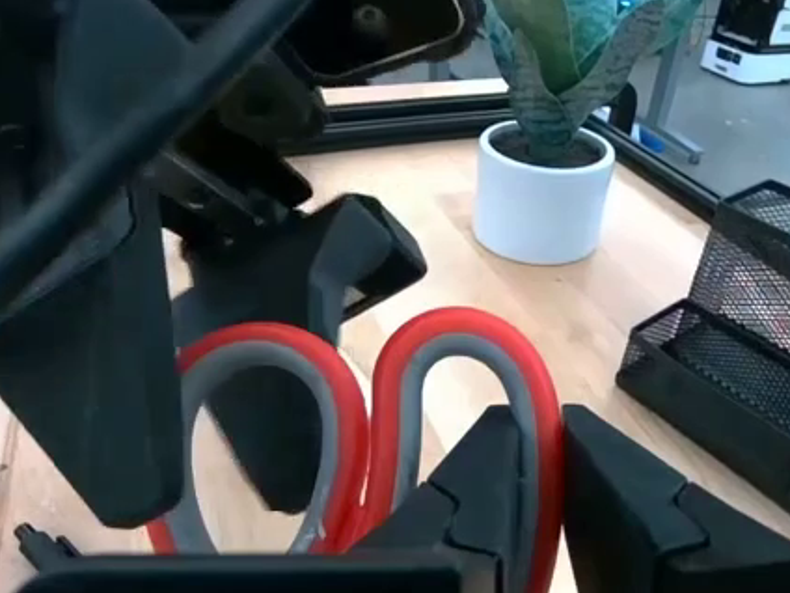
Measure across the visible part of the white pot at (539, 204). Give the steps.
Real size ≈ 8.9 cm
Edge pixels: (478, 188), (604, 201)
Size in pixels = sqrt((604 - 478)^2 + (201 - 188)^2) = 127 px
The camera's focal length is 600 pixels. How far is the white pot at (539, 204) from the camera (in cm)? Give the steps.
Depth = focal length * real size / size in pixels = 600 * 8.9 / 127 = 42.0 cm
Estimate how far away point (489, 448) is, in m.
0.085
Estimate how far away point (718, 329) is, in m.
0.341
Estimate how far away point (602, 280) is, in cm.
42.7
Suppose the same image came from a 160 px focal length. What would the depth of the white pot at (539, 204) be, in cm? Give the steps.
Depth = focal length * real size / size in pixels = 160 * 8.9 / 127 = 11.2 cm
